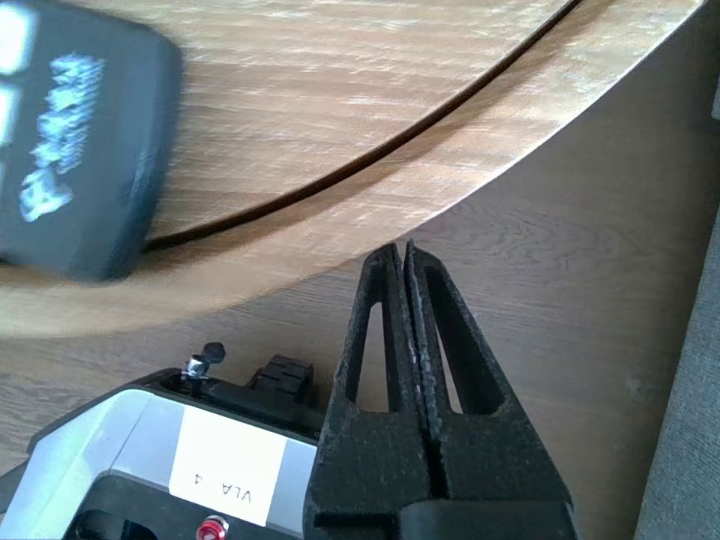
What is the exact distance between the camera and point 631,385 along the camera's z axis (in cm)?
69.2

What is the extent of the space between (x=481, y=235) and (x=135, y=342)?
576 millimetres

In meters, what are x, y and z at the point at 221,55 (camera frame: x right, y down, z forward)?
(-0.030, -0.046, 0.103)

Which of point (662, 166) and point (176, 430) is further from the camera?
point (662, 166)

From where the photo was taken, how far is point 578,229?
0.707 m

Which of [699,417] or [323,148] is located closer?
[323,148]

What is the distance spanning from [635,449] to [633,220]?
0.327 metres

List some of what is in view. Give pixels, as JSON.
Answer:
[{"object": "remote", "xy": [18, 127]}]

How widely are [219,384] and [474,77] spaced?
0.513 meters

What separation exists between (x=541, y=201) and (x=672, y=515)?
16.56 inches

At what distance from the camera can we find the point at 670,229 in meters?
0.678

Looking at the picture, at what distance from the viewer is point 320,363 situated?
0.759 metres

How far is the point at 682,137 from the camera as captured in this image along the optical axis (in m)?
0.679

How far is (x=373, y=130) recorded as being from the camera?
9.7cm

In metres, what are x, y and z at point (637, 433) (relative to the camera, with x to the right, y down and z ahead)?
(0.397, 0.233, 0.694)

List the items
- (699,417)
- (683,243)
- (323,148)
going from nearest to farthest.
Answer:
(323,148) < (699,417) < (683,243)

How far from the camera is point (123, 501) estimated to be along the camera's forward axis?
0.524m

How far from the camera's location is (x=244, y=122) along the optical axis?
102mm
